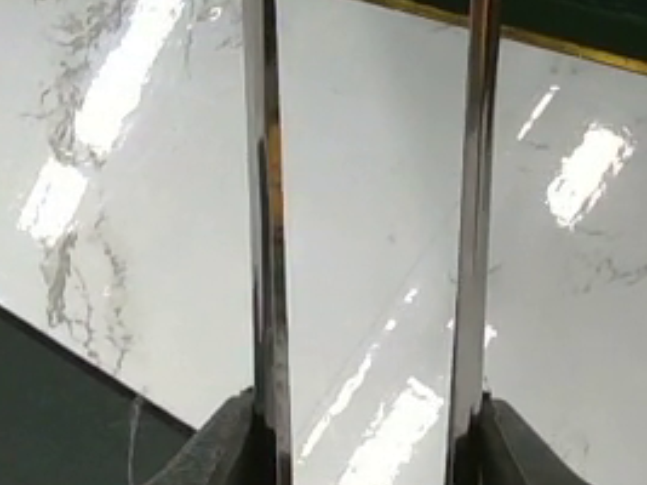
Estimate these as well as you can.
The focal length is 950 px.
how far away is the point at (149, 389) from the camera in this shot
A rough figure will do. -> I'd estimate 0.26 m.
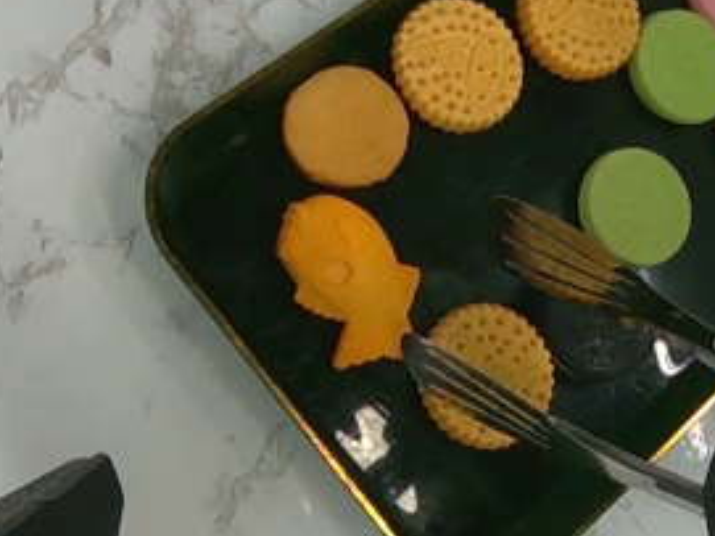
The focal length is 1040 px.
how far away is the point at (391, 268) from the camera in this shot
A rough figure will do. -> I'd estimate 0.34 m.
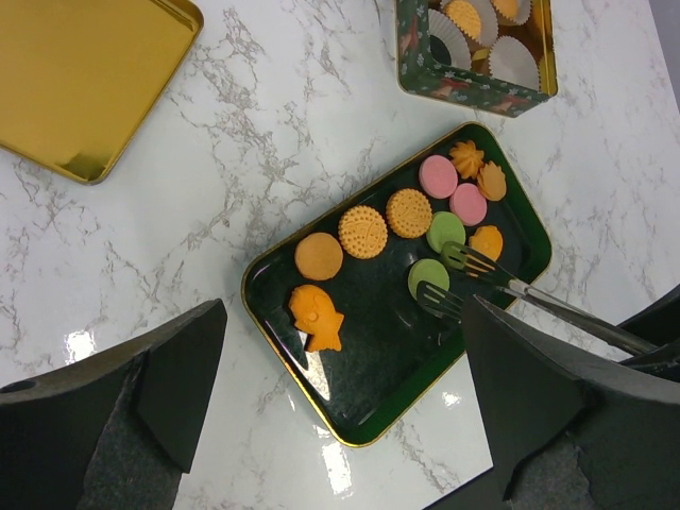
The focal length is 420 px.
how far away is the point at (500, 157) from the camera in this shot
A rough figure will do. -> I'd estimate 0.44 m.
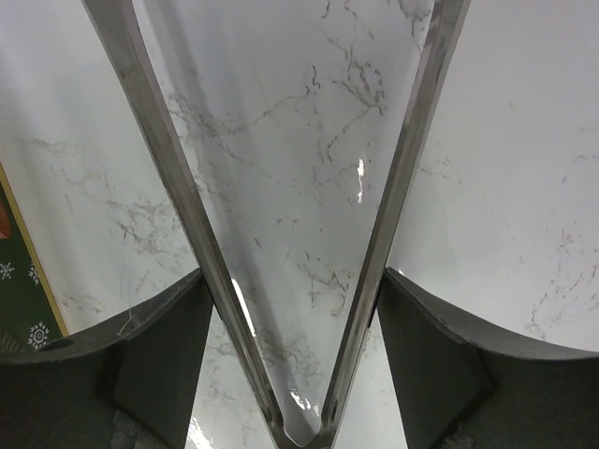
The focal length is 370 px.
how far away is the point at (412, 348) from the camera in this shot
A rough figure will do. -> I'd estimate 0.10 m.
